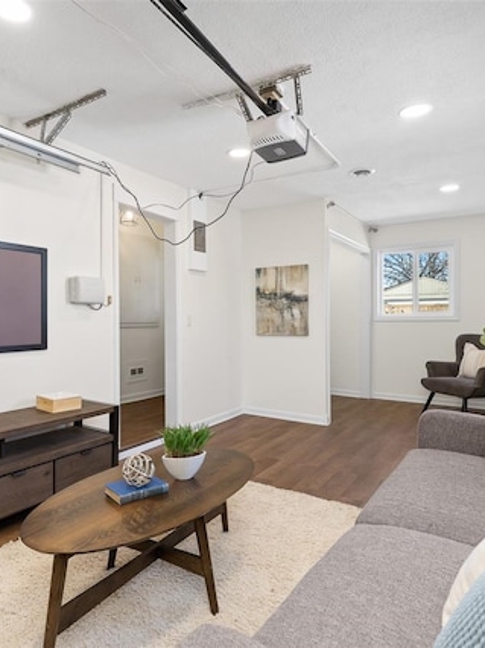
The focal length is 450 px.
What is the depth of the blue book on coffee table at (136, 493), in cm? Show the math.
Edge pixels: (107, 496), (165, 481)
Physical size ≈ 24.5 cm
Size in pixels = √((165 − 107)² + (496 − 481)²) = 60 px
Depth = focal length × physical size ÷ size in pixels = 450 × 24.5 ÷ 60 = 183.8 cm
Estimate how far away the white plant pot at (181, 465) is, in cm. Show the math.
Edge pixels: (161, 458), (206, 454)
Physical size ≈ 20.0 cm
Size in pixels = √((206 − 161)² + (458 − 454)²) = 45 px
Depth = focal length × physical size ÷ size in pixels = 450 × 20.0 ÷ 45 = 200.0 cm
